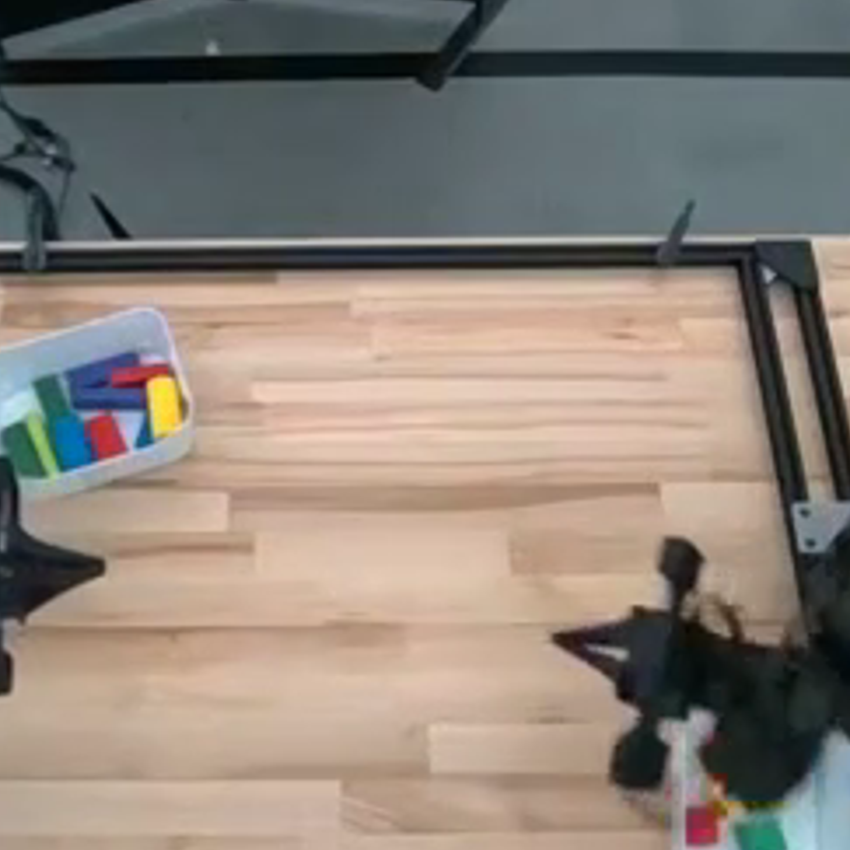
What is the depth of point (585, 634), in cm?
85.3
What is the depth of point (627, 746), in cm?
78.8
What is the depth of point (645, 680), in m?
0.748
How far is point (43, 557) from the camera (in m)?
0.884
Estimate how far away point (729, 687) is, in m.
0.767
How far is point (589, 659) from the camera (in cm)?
84.4
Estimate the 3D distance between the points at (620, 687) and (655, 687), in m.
0.071
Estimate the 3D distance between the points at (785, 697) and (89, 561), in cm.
52.0
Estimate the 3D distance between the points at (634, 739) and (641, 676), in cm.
6.5
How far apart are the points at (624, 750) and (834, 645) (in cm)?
16.4
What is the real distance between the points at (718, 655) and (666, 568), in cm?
7.3
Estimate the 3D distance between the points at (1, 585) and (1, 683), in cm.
7.4
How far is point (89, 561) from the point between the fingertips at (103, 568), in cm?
1.3
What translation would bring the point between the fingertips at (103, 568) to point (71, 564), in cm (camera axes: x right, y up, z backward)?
-2.5, 0.3, 0.2
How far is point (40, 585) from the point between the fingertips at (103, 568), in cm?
5.3
